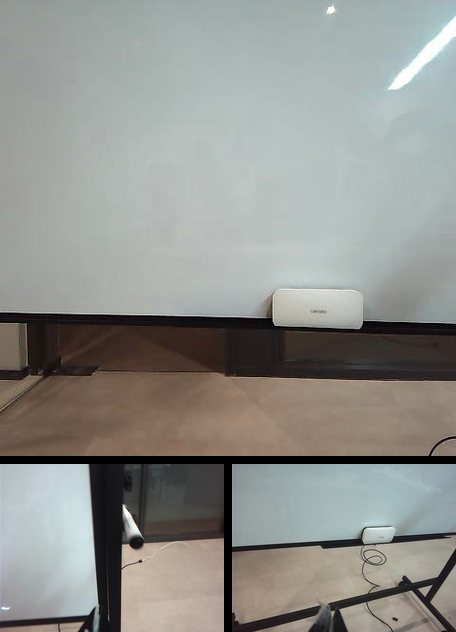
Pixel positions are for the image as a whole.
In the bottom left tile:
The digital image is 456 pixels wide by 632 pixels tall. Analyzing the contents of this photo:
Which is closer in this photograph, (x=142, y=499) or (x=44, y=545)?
(x=44, y=545)

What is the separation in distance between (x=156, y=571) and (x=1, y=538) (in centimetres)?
144.5

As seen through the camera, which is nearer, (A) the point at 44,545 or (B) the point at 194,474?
(A) the point at 44,545

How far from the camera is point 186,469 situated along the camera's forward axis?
5.137 ft

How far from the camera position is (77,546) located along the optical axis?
22.6 cm

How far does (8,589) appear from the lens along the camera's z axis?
9.79 inches

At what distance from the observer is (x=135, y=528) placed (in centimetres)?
17.7

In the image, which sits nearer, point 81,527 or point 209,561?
point 81,527

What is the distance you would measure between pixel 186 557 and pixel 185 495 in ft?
2.162

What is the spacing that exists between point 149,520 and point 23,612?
1.695 m

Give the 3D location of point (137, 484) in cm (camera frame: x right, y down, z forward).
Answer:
(24.0, -63.9, 161.8)

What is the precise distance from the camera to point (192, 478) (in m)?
1.615

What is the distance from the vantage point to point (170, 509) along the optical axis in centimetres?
176.5

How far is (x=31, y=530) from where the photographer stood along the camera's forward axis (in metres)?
0.210

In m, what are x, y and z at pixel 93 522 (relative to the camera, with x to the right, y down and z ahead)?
(-0.026, -0.032, 0.202)

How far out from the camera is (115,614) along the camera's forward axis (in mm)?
281

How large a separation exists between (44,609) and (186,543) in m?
1.969
